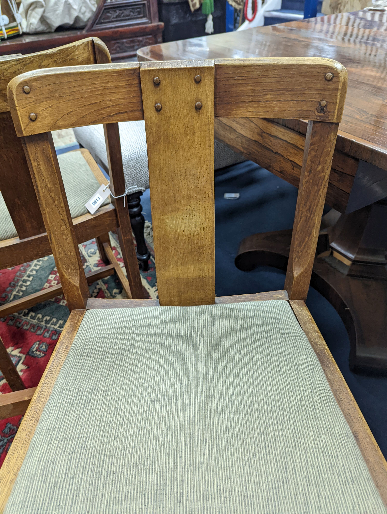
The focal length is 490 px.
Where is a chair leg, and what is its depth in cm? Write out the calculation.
Position in the image: (138, 228)
Edges: (132, 193), (145, 270)
Size in pixels = √((145 - 132)² + (270 - 193)²) = 78 px
True size ≈ 23.0 cm
Depth = focal length × true size / size in pixels = 490 × 23.0 / 78 = 144.5 cm
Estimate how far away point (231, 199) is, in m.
1.98
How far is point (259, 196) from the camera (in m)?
1.99
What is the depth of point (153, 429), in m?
0.77
